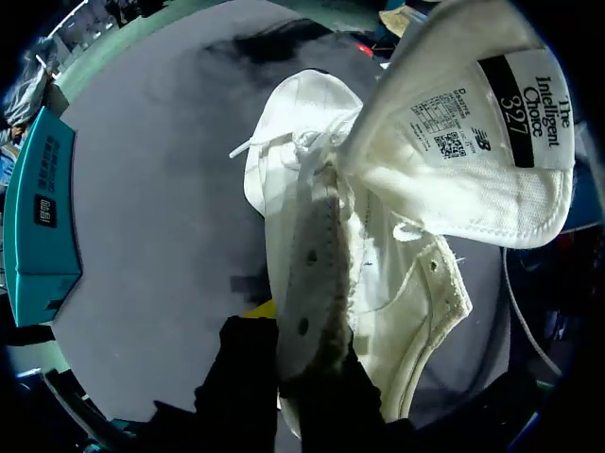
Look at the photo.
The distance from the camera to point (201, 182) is 8.1 inches.
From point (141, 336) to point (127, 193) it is 7.6 inches.
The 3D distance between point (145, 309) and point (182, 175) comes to 6.9 inches.
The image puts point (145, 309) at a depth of 7.1 inches.
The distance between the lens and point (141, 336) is 6.9 inches.
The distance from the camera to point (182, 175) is 8.1 inches.
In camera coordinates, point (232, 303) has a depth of 7.5 inches.
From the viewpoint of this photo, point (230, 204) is 8.0 inches away.
